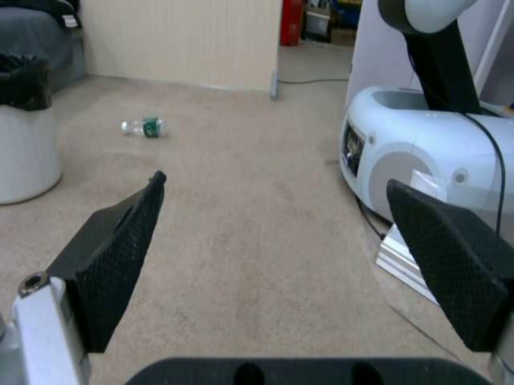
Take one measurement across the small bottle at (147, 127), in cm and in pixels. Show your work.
Physical size ≈ 16.8 cm
Edges: (121, 127), (165, 127)
Size in pixels = 165 − 121 = 44 px
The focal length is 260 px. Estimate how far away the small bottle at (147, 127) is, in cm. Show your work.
Distance from the camera = focal length × physical size / size in pixels = 260 × 16.8 / 44 = 99.3 cm
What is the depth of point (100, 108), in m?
1.229
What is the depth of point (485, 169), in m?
0.572
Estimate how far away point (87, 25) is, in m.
1.544
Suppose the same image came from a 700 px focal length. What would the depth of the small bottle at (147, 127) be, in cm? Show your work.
Distance from the camera = focal length × physical size / size in pixels = 700 × 16.8 / 44 = 267.3 cm
